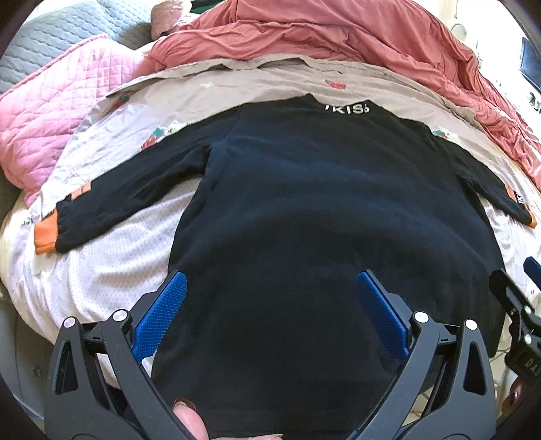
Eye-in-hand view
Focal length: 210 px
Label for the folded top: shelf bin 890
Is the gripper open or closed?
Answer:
Open
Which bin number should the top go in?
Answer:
890
I need to know: is the surface at <270, 156> nearer the camera than the surface at <358, 238> is?
Answer:
no
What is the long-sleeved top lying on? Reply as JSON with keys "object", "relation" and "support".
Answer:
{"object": "long-sleeved top", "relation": "on", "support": "bed"}
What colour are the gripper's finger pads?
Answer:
Blue
depth of the surface at <98, 198>
Reply in plain English.
Answer:
I'd estimate 8.7 inches.
Tell me the distance between the camera and the surface at <353, 256>. Reply in plain English.
Answer:
Close to 6.6 inches.
